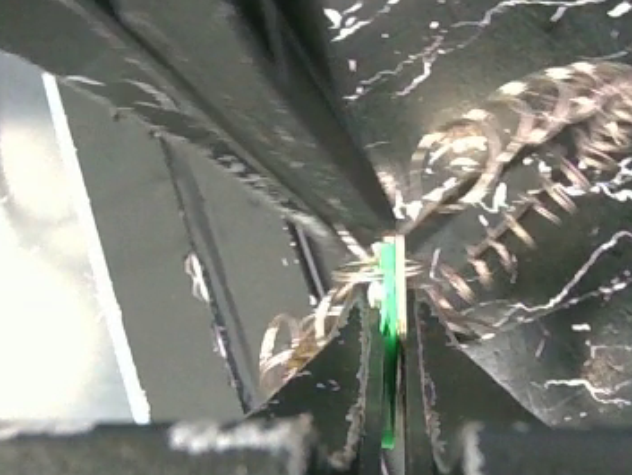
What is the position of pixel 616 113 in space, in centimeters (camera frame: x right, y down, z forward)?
(16.4, -6.7, 36.4)

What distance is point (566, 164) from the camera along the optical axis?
0.369 m

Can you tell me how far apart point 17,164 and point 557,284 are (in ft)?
1.174

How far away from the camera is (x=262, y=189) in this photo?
0.442 ft

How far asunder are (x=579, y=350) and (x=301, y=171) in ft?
0.906

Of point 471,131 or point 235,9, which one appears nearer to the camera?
point 235,9

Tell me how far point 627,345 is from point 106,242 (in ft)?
1.030

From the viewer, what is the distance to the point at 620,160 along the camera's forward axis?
361 millimetres

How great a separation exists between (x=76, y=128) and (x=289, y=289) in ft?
0.602

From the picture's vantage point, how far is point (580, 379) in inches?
13.99

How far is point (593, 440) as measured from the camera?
1.30 inches

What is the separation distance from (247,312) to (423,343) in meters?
0.317

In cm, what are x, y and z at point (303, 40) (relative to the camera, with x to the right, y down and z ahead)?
(-0.3, -4.3, 15.4)

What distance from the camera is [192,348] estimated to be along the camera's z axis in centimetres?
42.8

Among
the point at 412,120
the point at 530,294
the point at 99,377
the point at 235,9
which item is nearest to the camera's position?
the point at 235,9

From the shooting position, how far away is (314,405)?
0.087 m

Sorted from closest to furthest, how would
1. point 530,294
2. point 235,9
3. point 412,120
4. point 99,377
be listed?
point 235,9, point 530,294, point 412,120, point 99,377

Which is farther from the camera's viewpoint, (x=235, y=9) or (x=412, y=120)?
(x=412, y=120)

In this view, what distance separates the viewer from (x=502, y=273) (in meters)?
0.376

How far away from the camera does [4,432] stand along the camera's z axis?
37 millimetres

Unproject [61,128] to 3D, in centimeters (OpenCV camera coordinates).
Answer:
(-16.5, -7.2, 48.0)

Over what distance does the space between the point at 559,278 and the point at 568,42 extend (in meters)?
0.133
